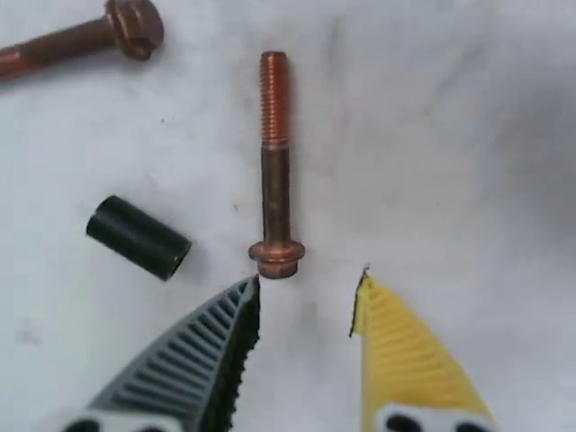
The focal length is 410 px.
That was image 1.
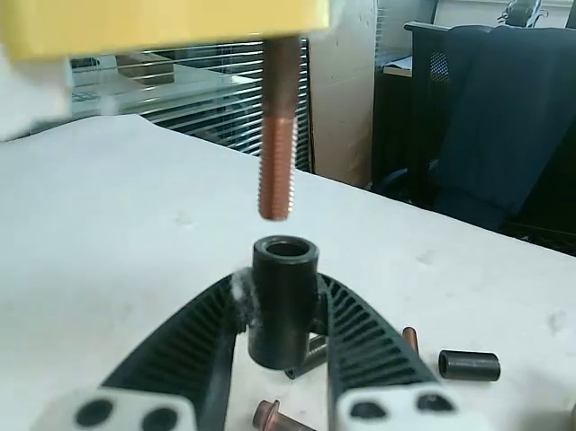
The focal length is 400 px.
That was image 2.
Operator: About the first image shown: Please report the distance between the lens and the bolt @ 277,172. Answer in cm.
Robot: 14.9
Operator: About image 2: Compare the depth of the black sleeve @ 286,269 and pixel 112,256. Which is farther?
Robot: pixel 112,256
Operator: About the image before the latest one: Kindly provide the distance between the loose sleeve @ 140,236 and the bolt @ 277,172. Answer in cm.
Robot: 5.8
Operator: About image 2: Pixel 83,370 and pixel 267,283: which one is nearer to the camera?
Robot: pixel 267,283
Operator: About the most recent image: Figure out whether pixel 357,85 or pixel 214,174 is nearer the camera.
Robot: pixel 214,174
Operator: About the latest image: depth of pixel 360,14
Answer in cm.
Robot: 156.0
